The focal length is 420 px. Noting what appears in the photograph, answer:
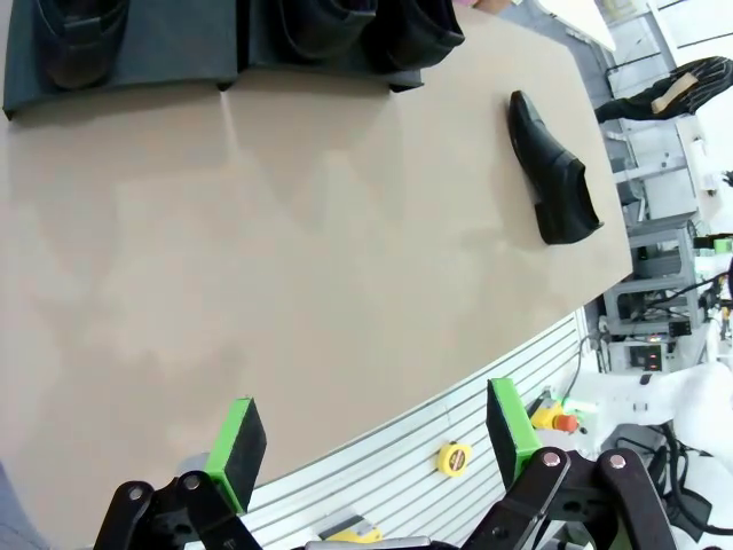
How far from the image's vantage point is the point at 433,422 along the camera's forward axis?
0.672 m

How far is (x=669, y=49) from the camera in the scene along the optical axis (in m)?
2.860

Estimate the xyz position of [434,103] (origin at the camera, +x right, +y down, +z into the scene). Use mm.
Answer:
(93, -252, 549)

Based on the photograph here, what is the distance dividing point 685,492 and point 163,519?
349.8cm

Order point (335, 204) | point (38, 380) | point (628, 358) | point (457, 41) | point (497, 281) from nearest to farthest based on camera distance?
point (38, 380)
point (457, 41)
point (335, 204)
point (497, 281)
point (628, 358)

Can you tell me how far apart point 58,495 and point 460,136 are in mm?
650

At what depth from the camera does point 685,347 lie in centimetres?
221.6

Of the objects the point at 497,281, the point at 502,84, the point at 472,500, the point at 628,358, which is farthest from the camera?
the point at 628,358

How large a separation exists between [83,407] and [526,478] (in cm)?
35.0

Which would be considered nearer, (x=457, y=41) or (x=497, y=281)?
(x=457, y=41)

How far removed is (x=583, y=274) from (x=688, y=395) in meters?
0.342

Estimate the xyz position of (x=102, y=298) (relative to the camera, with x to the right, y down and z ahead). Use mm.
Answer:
(-229, 14, 307)

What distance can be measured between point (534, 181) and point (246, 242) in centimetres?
48.7

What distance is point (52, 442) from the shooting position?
264mm

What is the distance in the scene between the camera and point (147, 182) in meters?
0.336

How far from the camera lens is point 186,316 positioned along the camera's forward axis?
1.143ft

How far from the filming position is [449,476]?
654mm

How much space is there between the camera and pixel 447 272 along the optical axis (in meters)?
0.529

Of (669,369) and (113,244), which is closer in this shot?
(113,244)

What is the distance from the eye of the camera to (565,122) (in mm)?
773

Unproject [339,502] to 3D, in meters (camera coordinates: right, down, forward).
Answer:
(-0.044, 0.330, 0.563)

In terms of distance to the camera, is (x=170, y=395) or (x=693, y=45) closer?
(x=170, y=395)

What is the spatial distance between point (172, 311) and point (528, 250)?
1.732 ft
